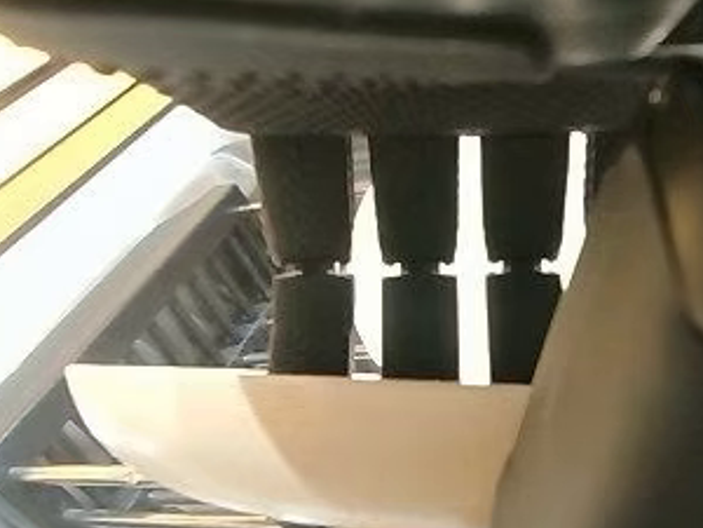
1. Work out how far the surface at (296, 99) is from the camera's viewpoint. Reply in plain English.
The surface at (296, 99) is at a depth of 8.2 cm.
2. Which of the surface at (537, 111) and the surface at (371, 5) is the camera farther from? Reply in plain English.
Checking the surface at (537, 111) against the surface at (371, 5), the farther from the camera turns out to be the surface at (537, 111).
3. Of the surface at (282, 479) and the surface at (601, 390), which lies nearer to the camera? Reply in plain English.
Of the surface at (282, 479) and the surface at (601, 390), the shallower in depth is the surface at (601, 390).
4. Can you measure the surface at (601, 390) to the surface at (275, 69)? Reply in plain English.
The distance from the surface at (601, 390) to the surface at (275, 69) is 4.3 cm.
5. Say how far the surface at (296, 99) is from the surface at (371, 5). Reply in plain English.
The vector from the surface at (296, 99) to the surface at (371, 5) has a length of 2.8 cm.
